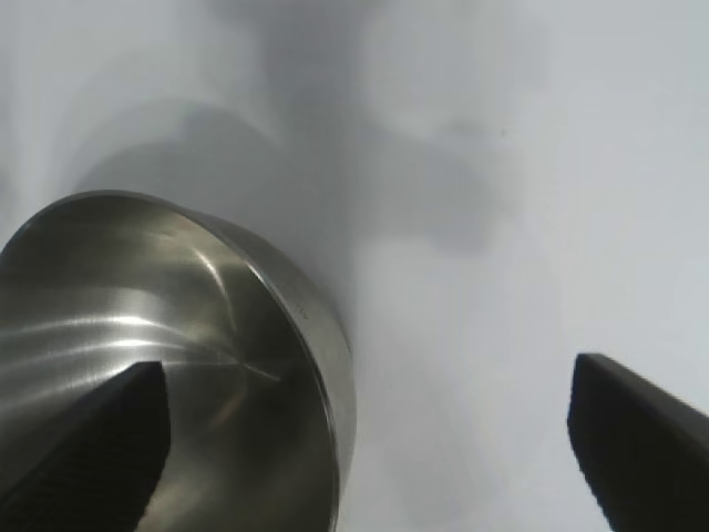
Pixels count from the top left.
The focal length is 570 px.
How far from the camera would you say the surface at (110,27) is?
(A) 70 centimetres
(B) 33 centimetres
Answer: B
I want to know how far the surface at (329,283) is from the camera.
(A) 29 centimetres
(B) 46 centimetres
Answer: A
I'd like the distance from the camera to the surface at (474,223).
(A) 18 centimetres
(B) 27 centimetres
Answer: B
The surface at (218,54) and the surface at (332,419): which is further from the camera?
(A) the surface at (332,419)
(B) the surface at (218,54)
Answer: B
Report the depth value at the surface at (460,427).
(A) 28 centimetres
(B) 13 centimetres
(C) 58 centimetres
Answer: A
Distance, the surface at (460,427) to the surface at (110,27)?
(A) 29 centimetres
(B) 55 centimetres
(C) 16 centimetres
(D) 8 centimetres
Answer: A
